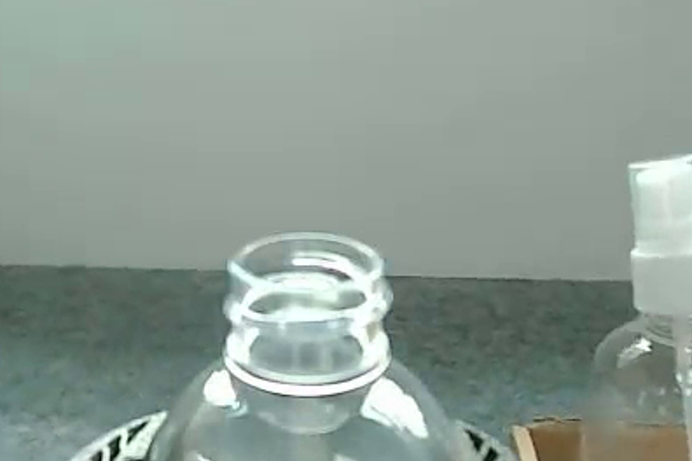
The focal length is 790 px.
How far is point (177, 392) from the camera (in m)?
0.383
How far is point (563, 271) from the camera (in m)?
0.467
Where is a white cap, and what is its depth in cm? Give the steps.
Position in the image: (675, 259)
Edges: (659, 159), (683, 314)
Span in pixels = sqrt((683 - 659)^2 + (314 - 159)^2) = 157 px
Real span: about 4.3 cm
Distance from the camera = focal length * real span / span in pixels = 790 * 4.3 / 157 = 21.6 cm
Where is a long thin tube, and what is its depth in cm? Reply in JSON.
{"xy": [682, 329], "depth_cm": 21.7}
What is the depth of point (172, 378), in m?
0.395
